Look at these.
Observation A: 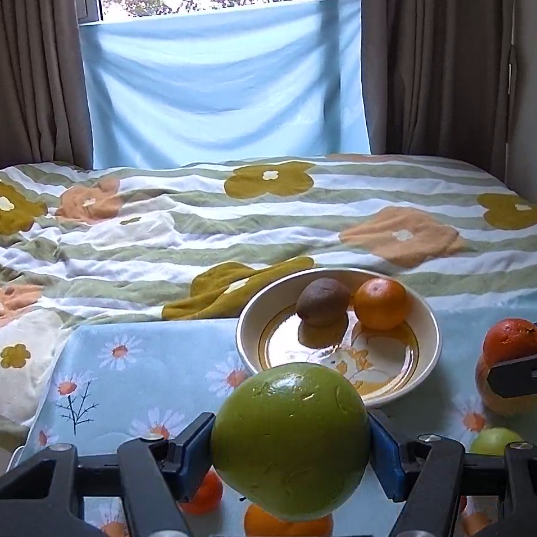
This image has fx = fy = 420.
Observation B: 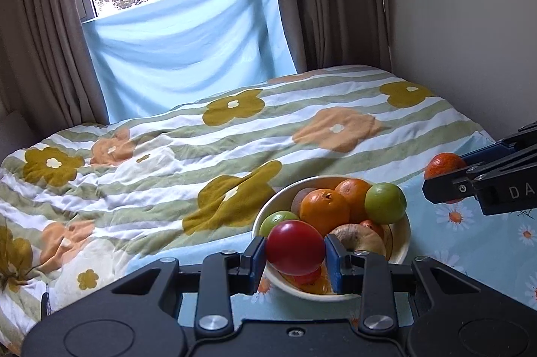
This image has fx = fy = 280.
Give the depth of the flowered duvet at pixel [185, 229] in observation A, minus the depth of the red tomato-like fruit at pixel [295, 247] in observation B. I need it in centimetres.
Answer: 86.6
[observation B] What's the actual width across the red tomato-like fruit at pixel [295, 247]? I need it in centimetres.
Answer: 3.1
